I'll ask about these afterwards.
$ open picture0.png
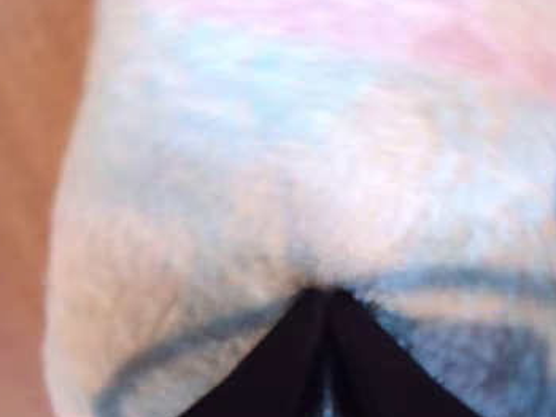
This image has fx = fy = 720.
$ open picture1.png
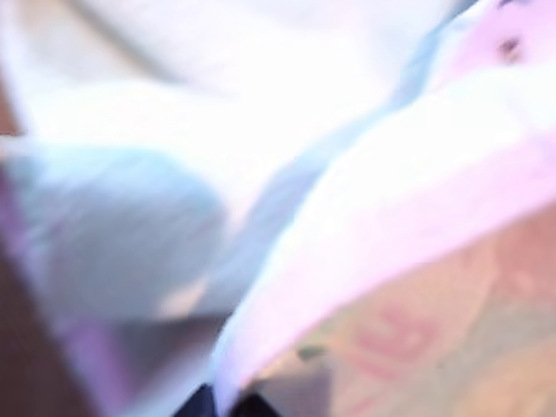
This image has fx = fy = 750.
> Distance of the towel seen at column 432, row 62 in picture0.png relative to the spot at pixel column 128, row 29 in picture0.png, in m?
It comes to 0.060m.
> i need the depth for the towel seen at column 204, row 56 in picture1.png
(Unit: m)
It's roughly 0.212m from the lens.
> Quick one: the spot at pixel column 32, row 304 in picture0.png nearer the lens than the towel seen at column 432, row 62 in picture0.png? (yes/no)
No.
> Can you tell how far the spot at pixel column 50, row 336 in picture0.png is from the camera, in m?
That's 0.159m.
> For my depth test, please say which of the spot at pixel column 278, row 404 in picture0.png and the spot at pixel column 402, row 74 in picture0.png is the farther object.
Farther: the spot at pixel column 402, row 74 in picture0.png
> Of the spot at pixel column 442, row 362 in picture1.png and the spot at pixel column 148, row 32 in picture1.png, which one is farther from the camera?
The spot at pixel column 148, row 32 in picture1.png is farther.
